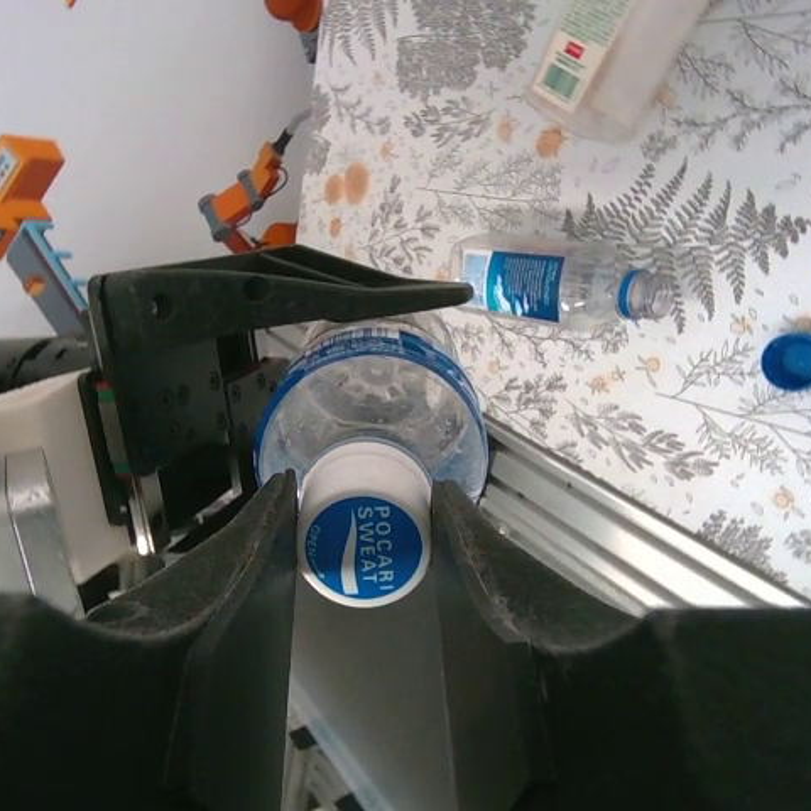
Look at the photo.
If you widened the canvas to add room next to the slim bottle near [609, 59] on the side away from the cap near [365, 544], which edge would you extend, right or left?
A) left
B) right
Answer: B) right
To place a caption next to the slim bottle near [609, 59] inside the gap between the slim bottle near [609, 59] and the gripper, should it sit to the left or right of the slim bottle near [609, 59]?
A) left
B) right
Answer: A) left
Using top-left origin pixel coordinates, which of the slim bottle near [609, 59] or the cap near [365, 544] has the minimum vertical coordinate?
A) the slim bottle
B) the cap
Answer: A) the slim bottle
